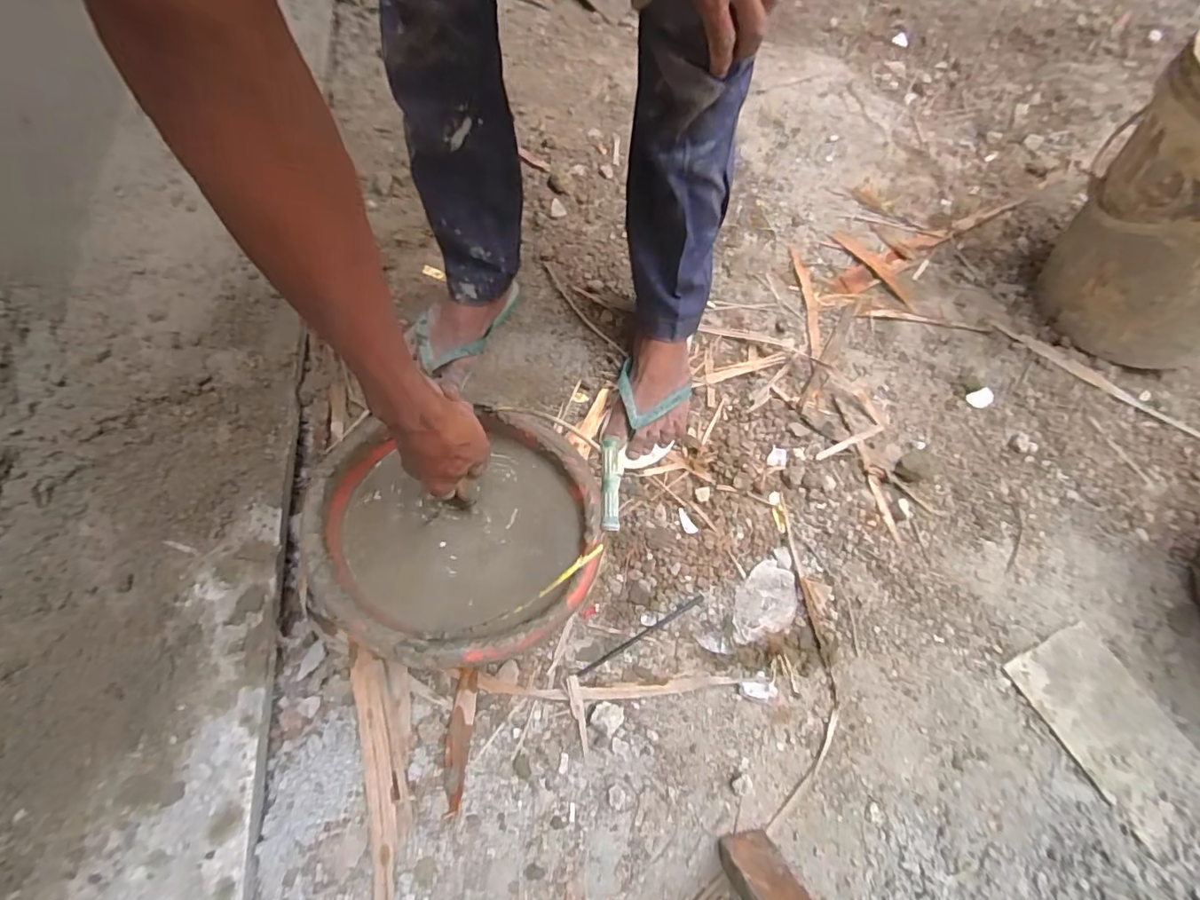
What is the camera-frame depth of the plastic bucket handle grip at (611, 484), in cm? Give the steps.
Edge pixels: (613, 435), (607, 532)
Real size across the view ≈ 7.9 cm
Apparent size = √((613 - 607)² + (532 - 435)²) = 97 px
Focal length ≈ 540 px
Distance = focal length × real size / apparent size = 540 × 7.9 / 97 = 44.0 cm
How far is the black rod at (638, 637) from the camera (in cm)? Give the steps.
Edge pixels: (577, 676), (703, 597)
Real size across the view ≈ 19.2 cm
Apparent size = √((703 - 577)² + (676 - 597)²) = 149 px
Distance = focal length × real size / apparent size = 540 × 19.2 / 149 = 69.6 cm
